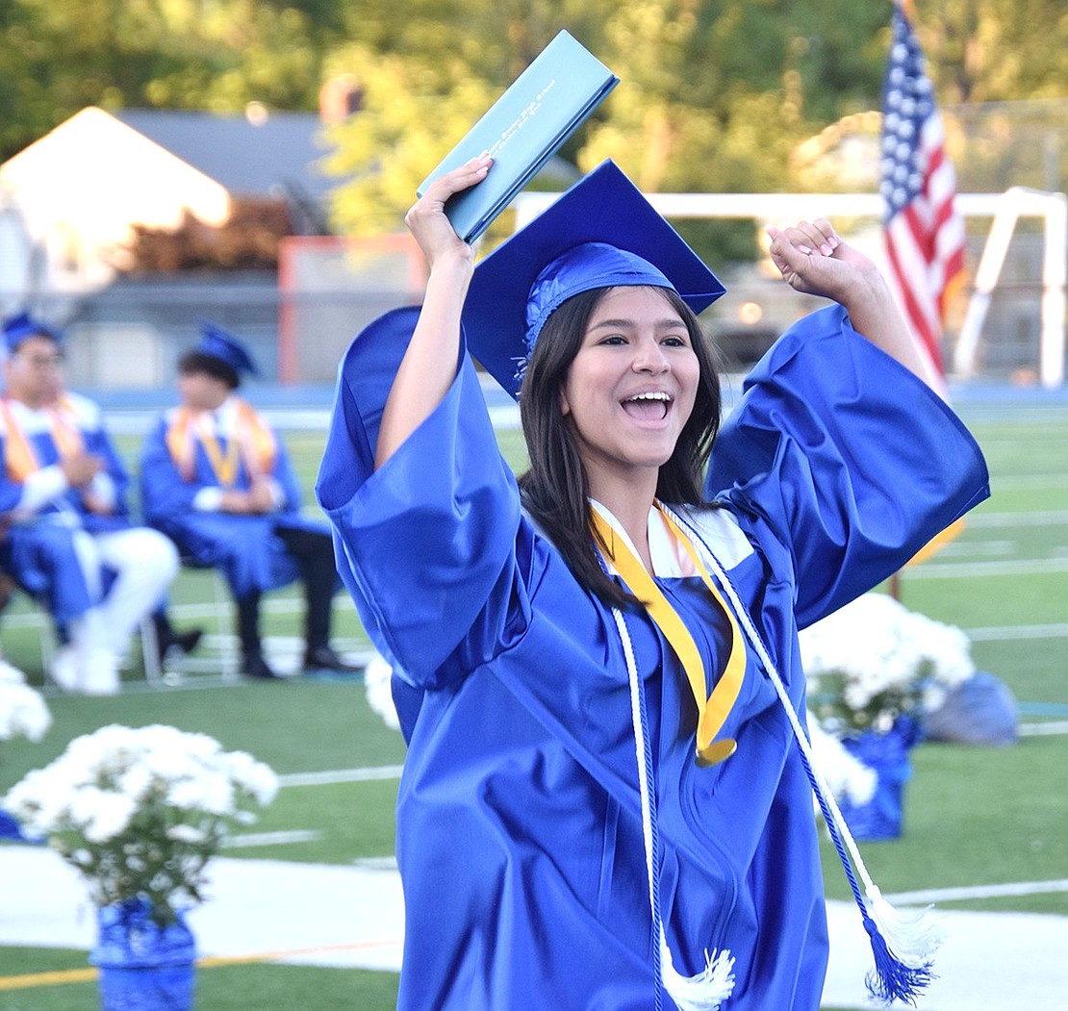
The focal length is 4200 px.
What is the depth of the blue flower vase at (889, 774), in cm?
1267.2
